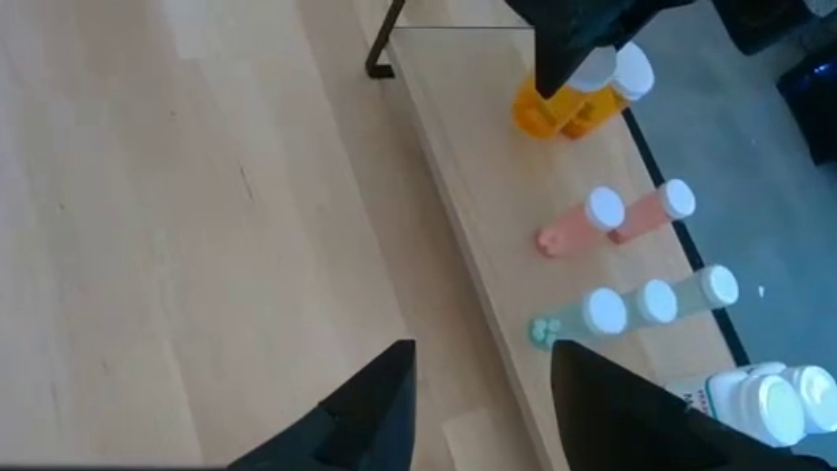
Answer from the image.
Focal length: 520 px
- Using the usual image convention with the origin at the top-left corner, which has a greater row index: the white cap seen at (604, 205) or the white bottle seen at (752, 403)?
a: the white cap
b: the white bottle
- b
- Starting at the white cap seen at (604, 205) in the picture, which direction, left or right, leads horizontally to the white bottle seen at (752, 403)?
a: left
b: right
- b
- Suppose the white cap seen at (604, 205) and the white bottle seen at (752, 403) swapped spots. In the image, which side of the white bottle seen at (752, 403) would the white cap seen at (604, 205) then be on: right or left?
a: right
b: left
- a
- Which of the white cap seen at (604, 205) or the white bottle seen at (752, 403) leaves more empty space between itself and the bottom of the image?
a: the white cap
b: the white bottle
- a
